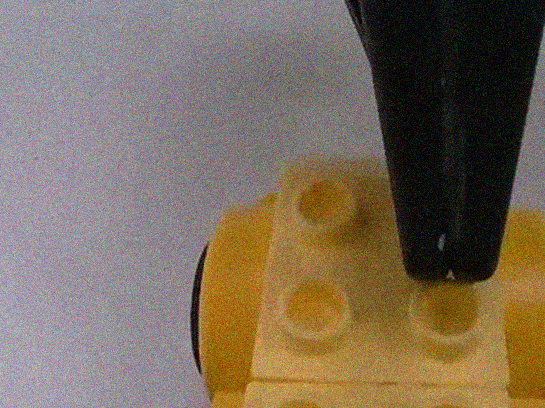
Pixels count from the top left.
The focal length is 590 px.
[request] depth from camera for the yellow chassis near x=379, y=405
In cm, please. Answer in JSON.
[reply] {"result_cm": 6.4}
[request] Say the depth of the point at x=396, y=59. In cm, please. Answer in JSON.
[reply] {"result_cm": 5.7}
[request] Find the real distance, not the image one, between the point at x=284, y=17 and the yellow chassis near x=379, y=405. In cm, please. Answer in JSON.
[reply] {"result_cm": 15.0}
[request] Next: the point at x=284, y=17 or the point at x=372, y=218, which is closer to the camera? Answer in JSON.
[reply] {"result": "point at x=372, y=218"}
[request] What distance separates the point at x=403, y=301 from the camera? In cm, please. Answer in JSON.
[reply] {"result_cm": 7.2}
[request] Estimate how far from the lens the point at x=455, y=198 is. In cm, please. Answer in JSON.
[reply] {"result_cm": 6.1}
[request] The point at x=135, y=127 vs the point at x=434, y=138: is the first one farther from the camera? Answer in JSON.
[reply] {"result": true}
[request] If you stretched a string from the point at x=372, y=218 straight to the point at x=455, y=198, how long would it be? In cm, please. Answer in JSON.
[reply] {"result_cm": 2.0}
